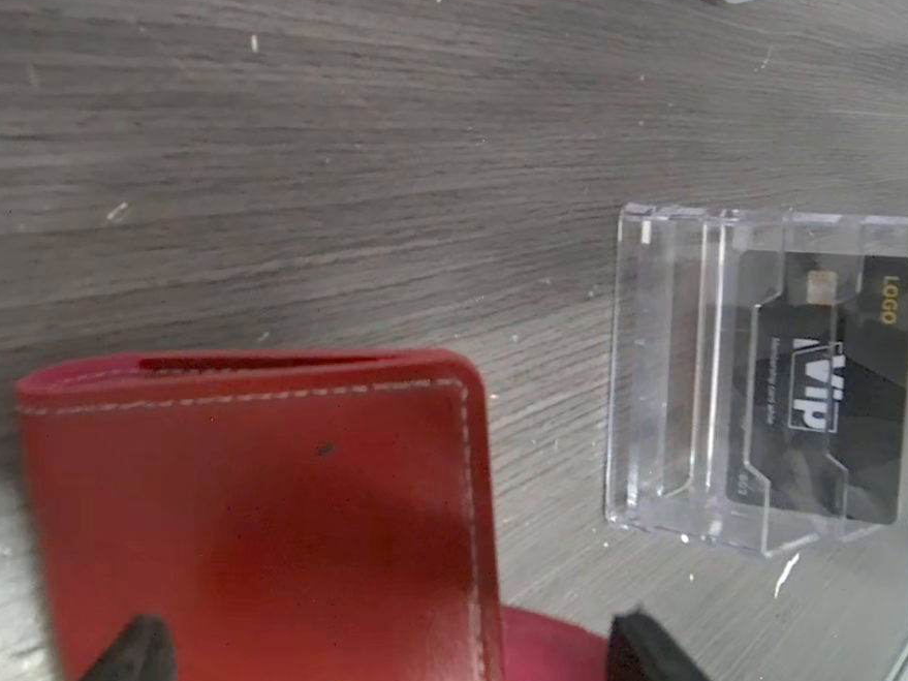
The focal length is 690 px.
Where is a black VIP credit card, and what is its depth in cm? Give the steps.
Location: (824, 366)
Edge pixels: (809, 511), (829, 257)
Apparent span = sqrt((829 - 809)^2 + (511 - 257)^2) = 255 px
Actual span: about 8.1 cm
Distance = focal length * actual span / apparent span = 690 * 8.1 / 255 = 21.9 cm
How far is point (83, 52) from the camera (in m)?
0.117
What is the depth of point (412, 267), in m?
0.170
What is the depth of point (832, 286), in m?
0.228
